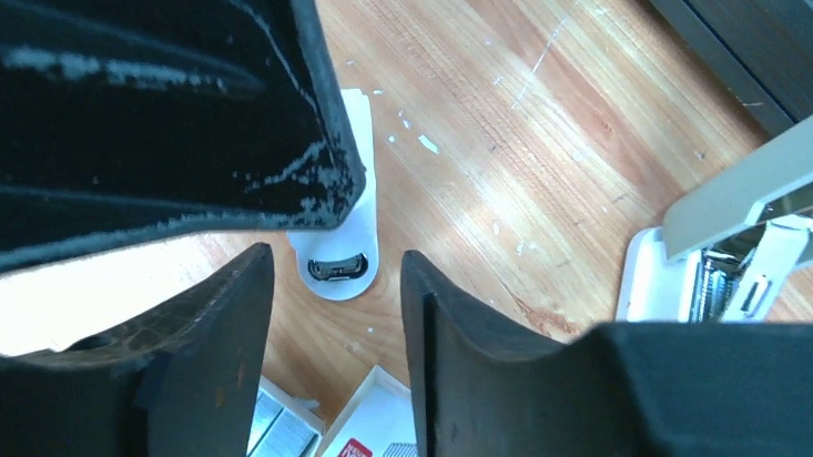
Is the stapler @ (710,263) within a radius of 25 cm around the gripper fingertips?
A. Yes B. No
A.
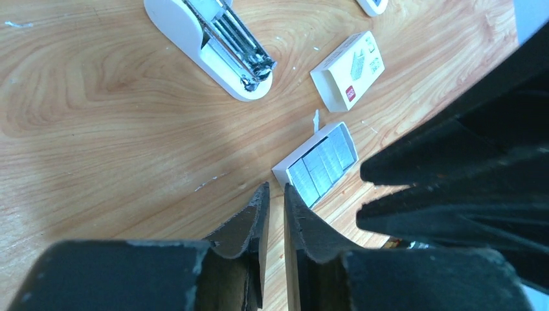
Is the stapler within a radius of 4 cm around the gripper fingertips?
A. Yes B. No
B.
